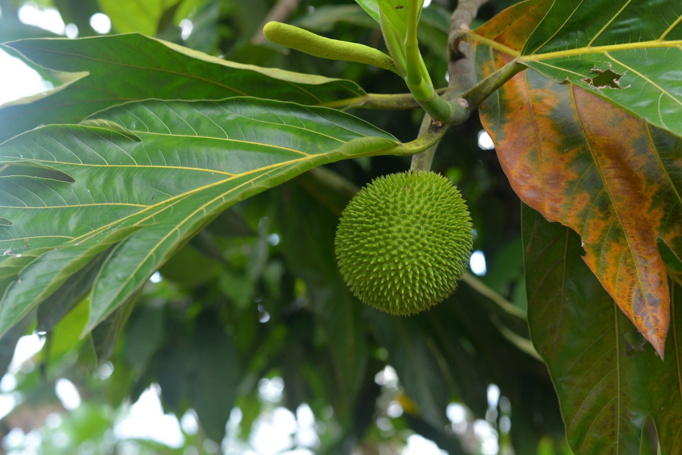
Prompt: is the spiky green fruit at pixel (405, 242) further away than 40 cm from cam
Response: yes

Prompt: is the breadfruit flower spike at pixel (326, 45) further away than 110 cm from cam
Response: no

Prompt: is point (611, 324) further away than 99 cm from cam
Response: no

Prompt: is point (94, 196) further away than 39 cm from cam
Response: yes

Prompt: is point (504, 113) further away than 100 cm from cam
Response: no

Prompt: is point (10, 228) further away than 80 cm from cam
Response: no

